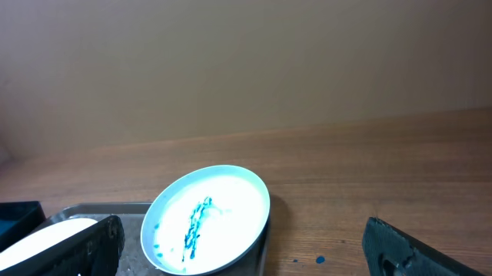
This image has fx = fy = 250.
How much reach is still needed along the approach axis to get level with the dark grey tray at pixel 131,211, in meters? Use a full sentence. Along the tool axis, the dark grey tray at pixel 131,211 sits beyond the tool tip by 0.263m.
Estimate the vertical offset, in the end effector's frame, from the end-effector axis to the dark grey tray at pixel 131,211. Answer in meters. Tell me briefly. Go 0.223m down.
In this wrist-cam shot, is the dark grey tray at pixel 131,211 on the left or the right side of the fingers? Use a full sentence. To center on the dark grey tray at pixel 131,211, the arm must translate left.
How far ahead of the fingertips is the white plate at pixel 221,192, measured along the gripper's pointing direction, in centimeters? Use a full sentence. The forward distance from the fingertips along the approach axis to the white plate at pixel 221,192 is 25.2cm.
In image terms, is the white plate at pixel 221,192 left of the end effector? Yes
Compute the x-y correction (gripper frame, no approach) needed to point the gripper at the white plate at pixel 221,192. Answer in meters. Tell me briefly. You'd move 0.038m left and 0.172m down.
